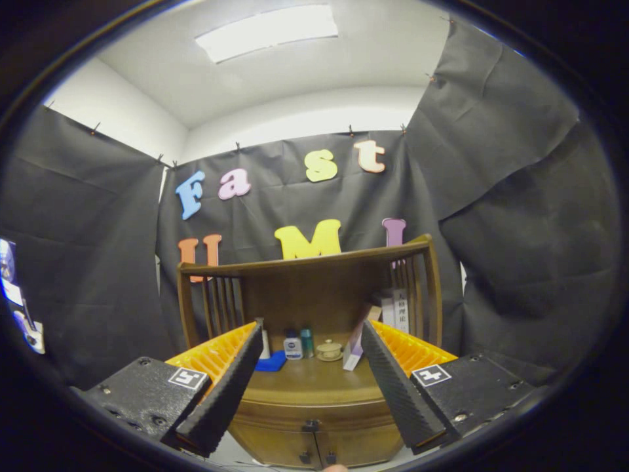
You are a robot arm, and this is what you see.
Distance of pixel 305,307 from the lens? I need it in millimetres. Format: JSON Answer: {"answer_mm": 693}
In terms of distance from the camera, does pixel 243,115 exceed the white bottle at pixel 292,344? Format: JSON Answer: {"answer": true}
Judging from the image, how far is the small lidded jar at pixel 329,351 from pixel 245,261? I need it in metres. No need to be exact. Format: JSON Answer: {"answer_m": 0.68}
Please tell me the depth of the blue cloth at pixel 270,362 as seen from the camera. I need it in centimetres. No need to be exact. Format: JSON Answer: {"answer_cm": 56}
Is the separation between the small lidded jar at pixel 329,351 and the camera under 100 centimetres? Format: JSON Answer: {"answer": true}
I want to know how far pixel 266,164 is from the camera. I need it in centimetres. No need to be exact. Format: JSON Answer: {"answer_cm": 123}
